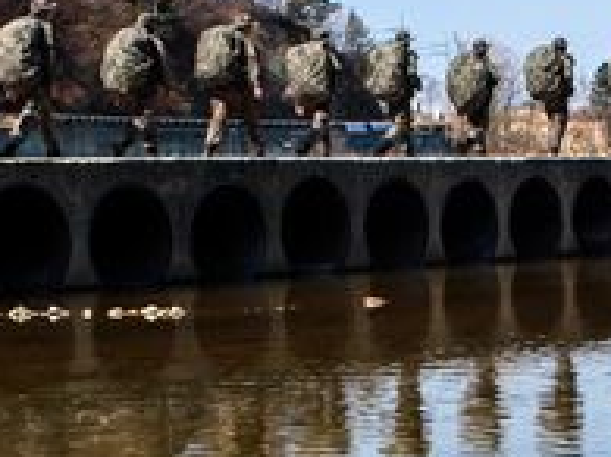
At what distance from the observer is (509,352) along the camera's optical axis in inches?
887

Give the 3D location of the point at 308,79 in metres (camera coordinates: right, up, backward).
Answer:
(0.06, 2.78, -41.79)

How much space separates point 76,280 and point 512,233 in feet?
51.9

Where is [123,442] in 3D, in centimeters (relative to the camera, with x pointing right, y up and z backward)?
(-125, -148, -1538)

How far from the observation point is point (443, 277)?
122ft

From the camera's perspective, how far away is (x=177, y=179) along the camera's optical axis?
3395cm

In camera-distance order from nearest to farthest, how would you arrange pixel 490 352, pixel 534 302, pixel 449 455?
1. pixel 449 455
2. pixel 490 352
3. pixel 534 302

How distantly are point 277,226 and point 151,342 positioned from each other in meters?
13.0

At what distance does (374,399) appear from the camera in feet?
58.8

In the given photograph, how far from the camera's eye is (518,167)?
43.3 metres

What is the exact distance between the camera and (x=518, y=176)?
43.4m

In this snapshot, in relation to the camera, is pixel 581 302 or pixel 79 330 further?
pixel 581 302

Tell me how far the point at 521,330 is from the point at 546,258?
62.6ft

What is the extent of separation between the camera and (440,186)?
41.0 meters

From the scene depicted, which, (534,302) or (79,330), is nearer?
(79,330)

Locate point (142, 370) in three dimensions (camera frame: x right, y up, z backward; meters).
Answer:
(-1.49, -1.30, -20.44)

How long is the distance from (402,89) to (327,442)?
2971 centimetres

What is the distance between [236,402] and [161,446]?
2.64 meters

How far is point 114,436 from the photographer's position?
15741mm

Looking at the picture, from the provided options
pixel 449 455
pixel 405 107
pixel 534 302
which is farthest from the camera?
pixel 405 107

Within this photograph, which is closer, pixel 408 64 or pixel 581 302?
pixel 581 302

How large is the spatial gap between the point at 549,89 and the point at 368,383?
32.0m

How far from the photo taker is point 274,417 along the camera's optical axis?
1679cm
